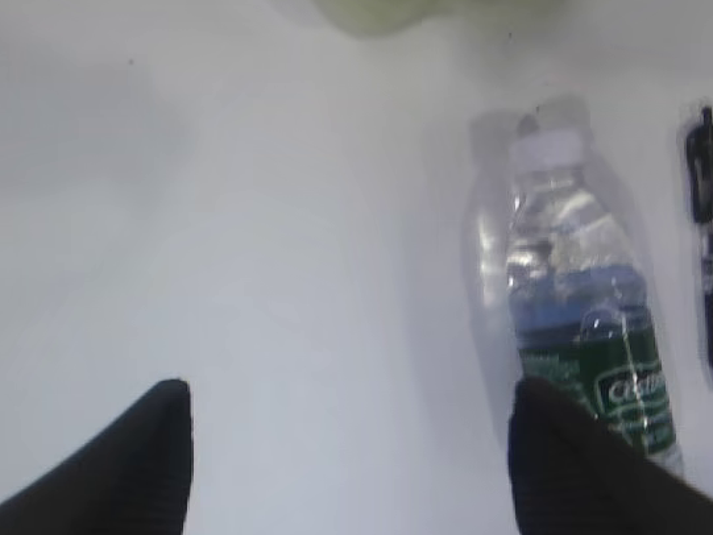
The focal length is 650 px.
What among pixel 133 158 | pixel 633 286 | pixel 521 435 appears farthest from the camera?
pixel 133 158

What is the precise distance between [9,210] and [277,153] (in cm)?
14.6

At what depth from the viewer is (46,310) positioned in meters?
0.344

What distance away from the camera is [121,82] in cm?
33.6

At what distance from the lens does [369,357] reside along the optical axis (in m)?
0.340

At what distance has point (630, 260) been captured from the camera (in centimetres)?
29.0

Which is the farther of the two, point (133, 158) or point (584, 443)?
point (133, 158)

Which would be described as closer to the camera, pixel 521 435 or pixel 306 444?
pixel 521 435

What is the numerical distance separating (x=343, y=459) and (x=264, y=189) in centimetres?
14.8

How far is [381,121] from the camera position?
0.333 meters

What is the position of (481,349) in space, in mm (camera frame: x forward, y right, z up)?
(338, 65, -42)

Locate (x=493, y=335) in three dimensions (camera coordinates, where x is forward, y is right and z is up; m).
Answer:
(0.338, 0.071, -0.035)

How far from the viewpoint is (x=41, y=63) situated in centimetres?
33.6

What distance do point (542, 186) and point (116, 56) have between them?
22.5 centimetres

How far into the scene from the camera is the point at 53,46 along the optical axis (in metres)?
0.336

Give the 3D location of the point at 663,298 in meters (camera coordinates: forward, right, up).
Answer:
(0.334, 0.154, -0.015)

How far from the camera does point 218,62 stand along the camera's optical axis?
1.095 ft

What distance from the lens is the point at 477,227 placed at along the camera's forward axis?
1.098ft

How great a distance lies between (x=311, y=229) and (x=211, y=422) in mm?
115

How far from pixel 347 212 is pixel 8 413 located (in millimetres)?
211

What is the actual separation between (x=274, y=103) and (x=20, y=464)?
0.776 feet

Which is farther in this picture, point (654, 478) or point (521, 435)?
point (521, 435)

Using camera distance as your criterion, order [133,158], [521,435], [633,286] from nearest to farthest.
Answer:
1. [521,435]
2. [633,286]
3. [133,158]
